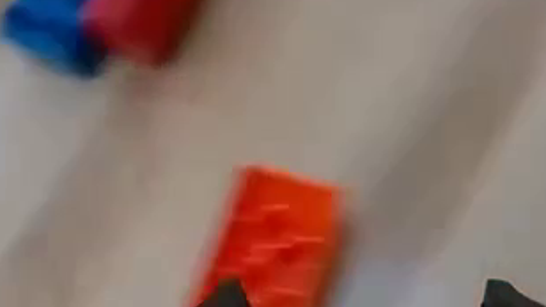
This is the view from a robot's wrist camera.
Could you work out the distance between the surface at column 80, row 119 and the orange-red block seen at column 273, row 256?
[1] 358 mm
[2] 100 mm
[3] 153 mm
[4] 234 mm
2

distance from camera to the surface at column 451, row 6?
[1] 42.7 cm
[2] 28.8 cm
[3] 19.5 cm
3

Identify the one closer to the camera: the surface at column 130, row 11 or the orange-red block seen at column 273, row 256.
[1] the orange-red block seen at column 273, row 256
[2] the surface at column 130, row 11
1

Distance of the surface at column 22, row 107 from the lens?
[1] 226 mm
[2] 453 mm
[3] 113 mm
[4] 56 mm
1

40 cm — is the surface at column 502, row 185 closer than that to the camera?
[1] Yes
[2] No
1

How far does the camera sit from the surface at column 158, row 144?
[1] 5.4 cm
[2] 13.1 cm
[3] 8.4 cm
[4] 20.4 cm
4

